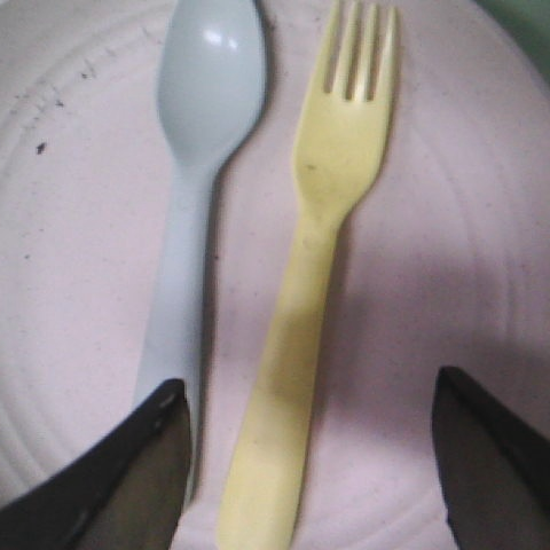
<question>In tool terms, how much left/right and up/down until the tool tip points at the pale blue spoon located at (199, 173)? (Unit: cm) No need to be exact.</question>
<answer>left 3 centimeters, up 4 centimeters</answer>
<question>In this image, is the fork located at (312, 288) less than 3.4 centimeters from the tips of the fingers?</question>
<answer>nope</answer>
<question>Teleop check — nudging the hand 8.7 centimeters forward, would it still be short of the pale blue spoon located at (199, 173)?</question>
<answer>nope</answer>
